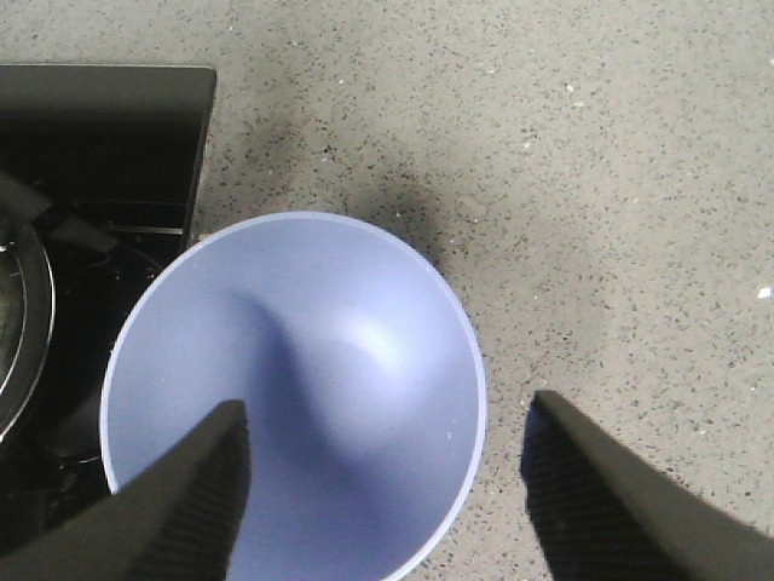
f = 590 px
The blue bowl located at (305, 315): how far in front of the fingers, along the direction the hand points?
~0.158 meters
How far must the arm move sideways so the gripper is aligned with the blue bowl?
Left 0.039 meters
